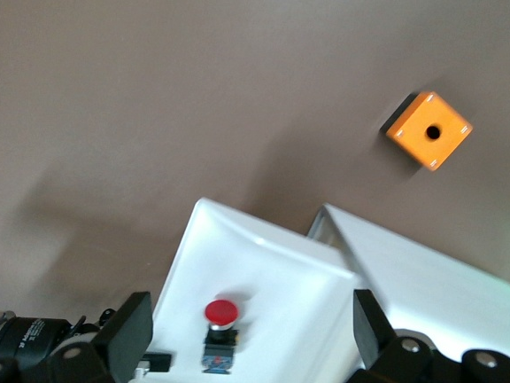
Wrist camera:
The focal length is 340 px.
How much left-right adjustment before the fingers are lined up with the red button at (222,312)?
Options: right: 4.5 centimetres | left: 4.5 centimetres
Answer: left: 4.5 centimetres
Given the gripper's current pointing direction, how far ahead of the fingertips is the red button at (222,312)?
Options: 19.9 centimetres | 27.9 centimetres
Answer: 19.9 centimetres
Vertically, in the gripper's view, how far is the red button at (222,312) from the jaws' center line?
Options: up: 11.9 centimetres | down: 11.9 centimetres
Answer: down: 11.9 centimetres
